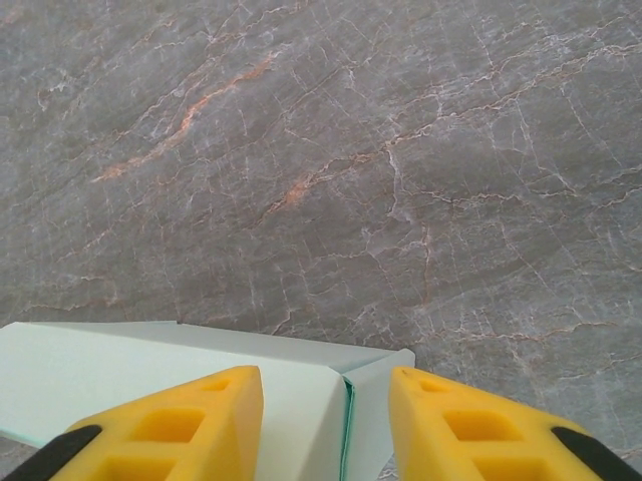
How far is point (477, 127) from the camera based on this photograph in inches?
8.30

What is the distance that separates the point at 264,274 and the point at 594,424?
0.179 metres

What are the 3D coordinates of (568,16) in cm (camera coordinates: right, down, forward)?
(12.9, -11.7, 20.5)

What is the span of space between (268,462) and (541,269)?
0.154 metres

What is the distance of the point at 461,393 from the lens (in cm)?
7.5

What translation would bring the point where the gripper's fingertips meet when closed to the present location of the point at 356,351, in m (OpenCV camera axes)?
(0.015, 0.020, 0.097)

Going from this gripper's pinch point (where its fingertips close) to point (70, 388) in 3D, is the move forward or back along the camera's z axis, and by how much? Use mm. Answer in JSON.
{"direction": "forward", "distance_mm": 43}

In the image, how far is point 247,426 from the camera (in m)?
0.081

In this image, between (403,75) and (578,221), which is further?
(403,75)

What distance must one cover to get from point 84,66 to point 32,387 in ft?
1.034

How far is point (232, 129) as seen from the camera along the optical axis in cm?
27.3

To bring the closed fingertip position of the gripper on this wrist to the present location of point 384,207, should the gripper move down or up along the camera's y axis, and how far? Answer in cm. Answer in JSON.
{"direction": "up", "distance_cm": 5.2}

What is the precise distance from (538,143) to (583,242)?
54 mm

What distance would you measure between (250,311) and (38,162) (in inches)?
10.31

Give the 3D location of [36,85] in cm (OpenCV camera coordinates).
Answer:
(-27.6, -14.5, 37.2)

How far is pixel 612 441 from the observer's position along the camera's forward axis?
0.163 meters

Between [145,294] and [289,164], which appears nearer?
[289,164]

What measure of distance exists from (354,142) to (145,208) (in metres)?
0.162

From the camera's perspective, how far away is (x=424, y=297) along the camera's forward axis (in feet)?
0.666

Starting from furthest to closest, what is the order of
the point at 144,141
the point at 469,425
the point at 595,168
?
the point at 144,141, the point at 595,168, the point at 469,425

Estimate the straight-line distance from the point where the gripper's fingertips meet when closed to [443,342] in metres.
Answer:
0.119

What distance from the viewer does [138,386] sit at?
0.127 meters

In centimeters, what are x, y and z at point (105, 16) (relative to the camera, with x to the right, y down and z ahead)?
(-20.0, -20.2, 35.5)

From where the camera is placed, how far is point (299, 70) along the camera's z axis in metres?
0.262

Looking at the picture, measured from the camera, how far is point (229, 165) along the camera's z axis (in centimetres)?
26.7

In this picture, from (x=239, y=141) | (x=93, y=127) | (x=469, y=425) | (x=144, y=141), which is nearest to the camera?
(x=469, y=425)

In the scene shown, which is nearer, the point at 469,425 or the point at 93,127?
the point at 469,425
